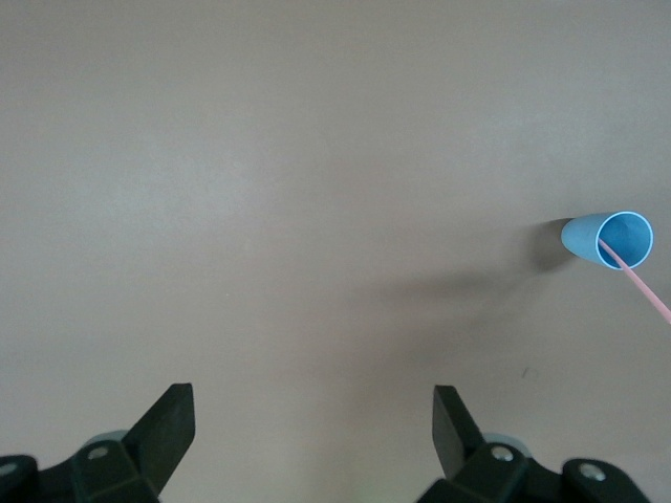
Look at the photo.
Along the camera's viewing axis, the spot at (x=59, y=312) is 628 millimetres out.
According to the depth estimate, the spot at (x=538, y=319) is 653 millimetres from the camera.
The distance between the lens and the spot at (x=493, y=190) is 624 millimetres.
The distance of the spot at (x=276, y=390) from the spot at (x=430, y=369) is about 252 millimetres.
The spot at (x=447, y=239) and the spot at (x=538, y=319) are 201 millimetres apart.
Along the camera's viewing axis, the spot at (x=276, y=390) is 655 millimetres out.
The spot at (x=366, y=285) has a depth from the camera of 637 millimetres.
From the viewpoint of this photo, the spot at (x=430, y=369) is 658 millimetres away.
